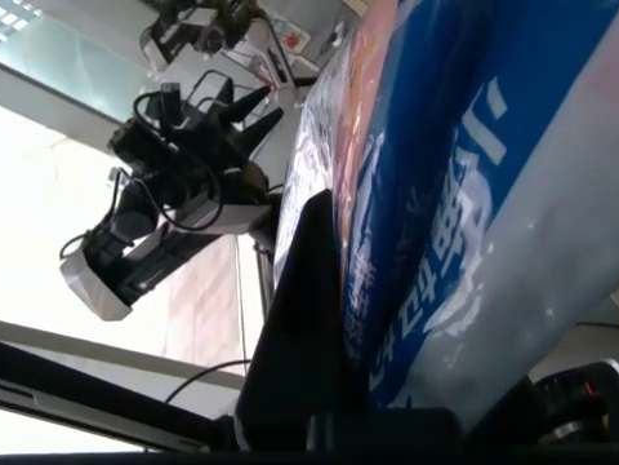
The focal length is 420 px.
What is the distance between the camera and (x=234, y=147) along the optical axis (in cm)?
57.1

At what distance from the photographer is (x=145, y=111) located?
1.790 ft

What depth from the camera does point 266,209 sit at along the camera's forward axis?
622 millimetres

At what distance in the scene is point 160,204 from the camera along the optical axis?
58.9 cm

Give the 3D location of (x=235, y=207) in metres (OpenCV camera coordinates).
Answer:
(-0.104, -0.035, 0.598)

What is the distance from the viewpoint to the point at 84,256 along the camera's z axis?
65.8cm

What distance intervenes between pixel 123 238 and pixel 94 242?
61 mm

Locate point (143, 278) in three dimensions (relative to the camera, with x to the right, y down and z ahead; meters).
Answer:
(-0.261, 0.072, 0.672)

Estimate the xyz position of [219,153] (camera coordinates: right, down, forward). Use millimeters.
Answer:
(-119, -106, 567)

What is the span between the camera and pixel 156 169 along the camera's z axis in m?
0.56

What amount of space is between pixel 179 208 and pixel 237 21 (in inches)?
50.03

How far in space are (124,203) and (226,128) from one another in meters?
0.18

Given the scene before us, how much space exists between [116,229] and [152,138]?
156 millimetres

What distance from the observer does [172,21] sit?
1.50 meters

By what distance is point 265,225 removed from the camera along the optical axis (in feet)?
2.10

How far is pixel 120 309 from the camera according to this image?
67.7 cm
